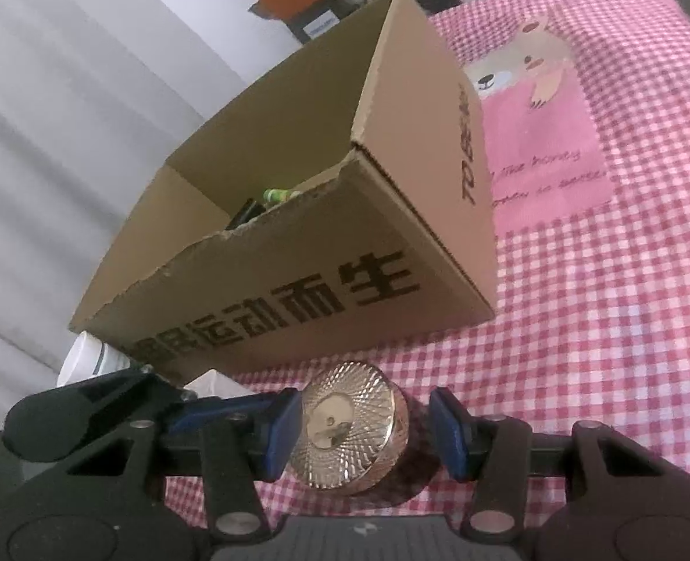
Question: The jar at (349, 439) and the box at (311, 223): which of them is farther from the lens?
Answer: The box

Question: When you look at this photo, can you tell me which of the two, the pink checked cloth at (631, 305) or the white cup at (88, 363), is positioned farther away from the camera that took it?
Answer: The white cup

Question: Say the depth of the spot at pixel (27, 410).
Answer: Approximately 148 mm

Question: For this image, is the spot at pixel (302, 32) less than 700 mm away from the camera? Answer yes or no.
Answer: No

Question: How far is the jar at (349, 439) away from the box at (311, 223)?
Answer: Approximately 78 mm

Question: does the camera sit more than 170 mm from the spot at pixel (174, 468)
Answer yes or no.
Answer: No

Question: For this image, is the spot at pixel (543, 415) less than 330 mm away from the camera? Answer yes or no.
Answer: Yes

